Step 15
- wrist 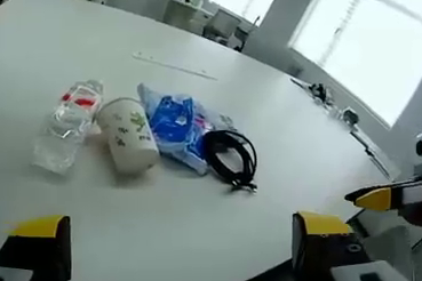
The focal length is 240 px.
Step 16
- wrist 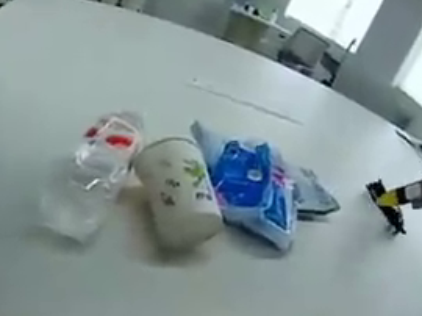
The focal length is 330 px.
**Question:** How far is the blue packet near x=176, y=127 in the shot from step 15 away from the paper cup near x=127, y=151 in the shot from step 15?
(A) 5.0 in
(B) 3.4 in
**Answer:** (A)

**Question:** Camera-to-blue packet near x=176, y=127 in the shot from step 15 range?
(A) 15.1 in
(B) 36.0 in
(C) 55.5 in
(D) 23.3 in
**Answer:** (A)

